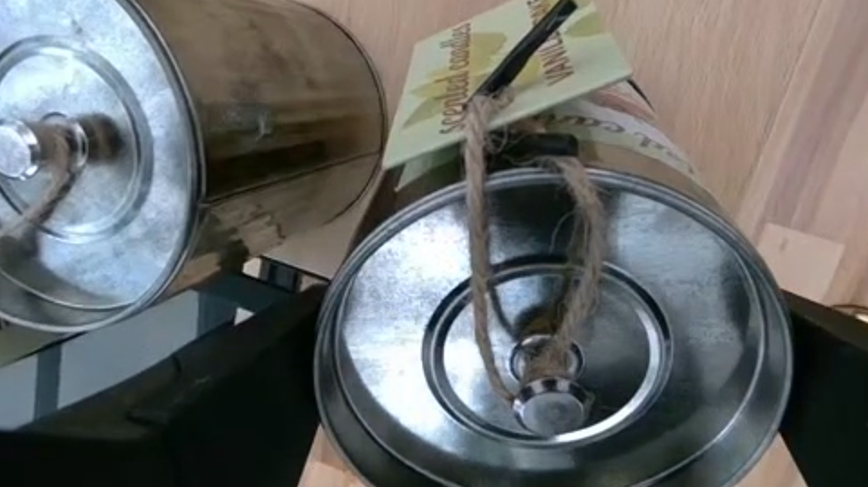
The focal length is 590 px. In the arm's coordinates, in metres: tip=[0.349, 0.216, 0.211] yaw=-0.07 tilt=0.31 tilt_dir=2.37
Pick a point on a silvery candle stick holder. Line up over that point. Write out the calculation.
Silvery candle stick holder: at (553, 356)
Where the gripper would land: (546, 316)
Offset right in the picture ~ 0.005 m
Offset up in the picture ~ 0.003 m
Picture right, in the arm's axes = (cos(yaw), sin(yaw)) = (cos(-0.07), sin(-0.07)) = (0.998, -0.070)
Picture up, in the arm's axes = (-sin(yaw), cos(yaw)) = (0.070, 0.998)
Move = offset right * picture right + offset up * picture up = 0.005 * (0.998, -0.070) + 0.003 * (0.070, 0.998) = (0.005, 0.003) m
New position = tip + move = (0.349, 0.216) + (0.005, 0.003) = (0.354, 0.219) m
Length of the move = sqrt(0.005**2 + 0.003**2) = 0.006 m
Already lined up (within 0.02 m)? 0.006 < 0.02, so yes
